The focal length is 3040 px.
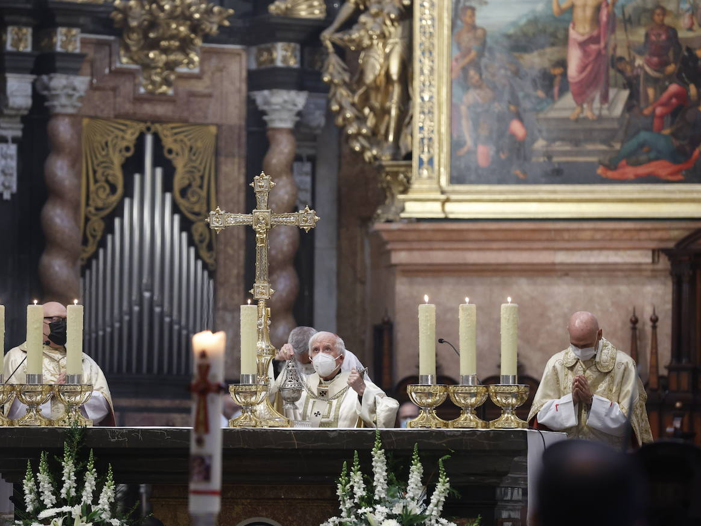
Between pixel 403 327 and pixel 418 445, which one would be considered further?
pixel 403 327

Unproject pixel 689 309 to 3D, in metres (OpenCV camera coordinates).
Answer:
(2.84, 0.39, 25.43)

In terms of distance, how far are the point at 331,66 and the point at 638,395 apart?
1177 cm

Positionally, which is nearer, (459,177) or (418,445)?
(418,445)

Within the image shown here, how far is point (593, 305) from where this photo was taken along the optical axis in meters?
26.4

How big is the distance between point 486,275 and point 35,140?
15.1 ft

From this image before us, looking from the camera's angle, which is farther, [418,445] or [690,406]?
[690,406]

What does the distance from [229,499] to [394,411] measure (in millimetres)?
1515

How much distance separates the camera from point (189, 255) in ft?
94.3

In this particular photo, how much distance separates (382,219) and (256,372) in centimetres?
1477

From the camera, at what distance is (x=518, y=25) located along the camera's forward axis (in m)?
26.7

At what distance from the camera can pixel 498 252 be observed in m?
26.5

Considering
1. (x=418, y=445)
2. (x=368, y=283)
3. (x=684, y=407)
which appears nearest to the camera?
(x=418, y=445)

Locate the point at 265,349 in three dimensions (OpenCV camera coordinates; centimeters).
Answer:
(-37, 39, 1347)

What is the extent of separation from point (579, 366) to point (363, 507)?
5248mm

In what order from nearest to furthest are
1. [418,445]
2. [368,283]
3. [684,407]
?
[418,445]
[684,407]
[368,283]

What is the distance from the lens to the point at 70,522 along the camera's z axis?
38.4 ft

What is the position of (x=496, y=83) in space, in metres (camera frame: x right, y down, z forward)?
(1.27, -1.57, 26.63)

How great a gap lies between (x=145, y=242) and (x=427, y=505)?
16626mm

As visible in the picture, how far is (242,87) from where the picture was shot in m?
29.4

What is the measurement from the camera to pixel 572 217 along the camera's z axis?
2619 centimetres

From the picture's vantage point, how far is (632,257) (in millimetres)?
26222

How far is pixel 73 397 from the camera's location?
1275 cm
